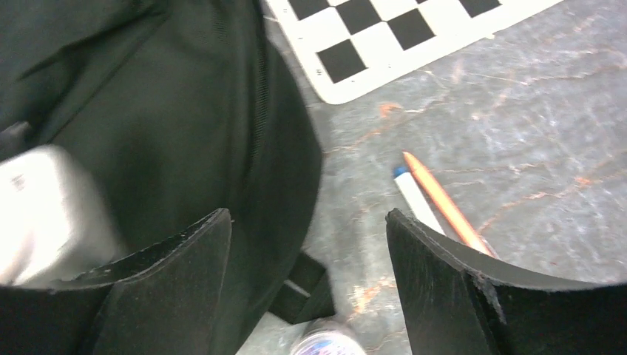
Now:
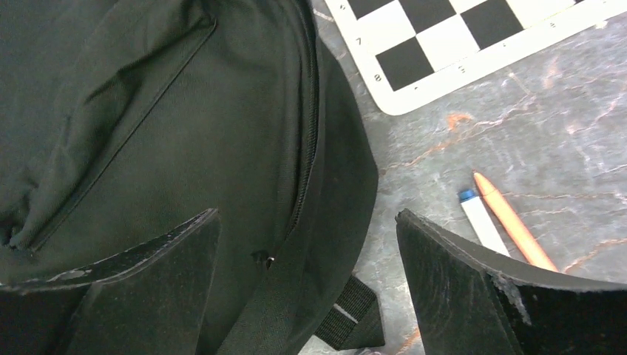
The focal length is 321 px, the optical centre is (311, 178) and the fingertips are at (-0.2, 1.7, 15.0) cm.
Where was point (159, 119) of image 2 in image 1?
[106, 101]
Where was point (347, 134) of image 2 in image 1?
[293, 123]
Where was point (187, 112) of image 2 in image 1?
[137, 94]
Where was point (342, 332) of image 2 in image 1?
[295, 306]
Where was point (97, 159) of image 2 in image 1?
[38, 134]
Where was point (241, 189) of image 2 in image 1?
[194, 169]
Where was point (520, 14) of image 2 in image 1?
[431, 24]
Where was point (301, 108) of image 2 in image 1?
[251, 96]
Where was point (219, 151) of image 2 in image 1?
[172, 133]
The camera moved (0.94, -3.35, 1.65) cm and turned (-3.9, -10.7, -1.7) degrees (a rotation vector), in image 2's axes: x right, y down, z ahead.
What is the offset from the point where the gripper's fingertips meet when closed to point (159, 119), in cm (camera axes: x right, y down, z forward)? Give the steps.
In image 1: (106, 101)
Lens distortion: small
Without the rotation = (106, 101) rotated by (3.9, 10.7, 1.7) degrees = (182, 81)
Parallax in y = 81 - 119 = -38 px
Pixels from centre = 81 - 178 = -97 px
Depth = (focal length · move down - pixels from centre · move ahead) / parallax = (321 · (-3.35) - (-97) · 1.65) / (-38) = (-1075.35 - (-160.05)) / (-38) = -915.3 / (-38) = 24.1 cm
Right of the camera = (x - centre x) · depth / focal length = (159 - 311) · 24.1 / 321 = -11.4 cm
Down from the camera = (y - centre y) · depth / focal length = (119 - 178) · 24.1 / 321 = -4.4 cm
From the fingertips = (right, down, depth) - fingertips = (-11.4, -4.4, 24.1) - (-0.2, 1.7, 15.0) = (-11.2, -6.1, 9.1) cm
Is that point where the fingertips would close? no
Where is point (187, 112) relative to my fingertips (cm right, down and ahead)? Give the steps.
In image 1: (137, 94)
Lens distortion: small
Without the rotation = (137, 94) rotated by (3.9, 10.7, 1.7) degrees = (208, 74)
Parallax in y = 74 - 112 = -38 px
Pixels from centre = 74 - 178 = -104 px
Depth = (focal length · move down - pixels from centre · move ahead) / parallax = (321 · (-3.35) - (-104) · 1.65) / (-38) = (-1075.35 - (-171.6)) / (-38) = -903.75 / (-38) = 23.8 cm
Right of the camera = (x - centre x) · depth / focal length = (187 - 311) · 23.8 / 321 = -9.2 cm
Down from the camera = (y - centre y) · depth / focal length = (112 - 178) · 23.8 / 321 = -4.9 cm
From the fingertips = (right, down, depth) - fingertips = (-9.2, -4.9, 23.8) - (-0.2, 1.7, 15.0) = (-9.0, -6.6, 8.8) cm
Is that point where the fingertips would close? no
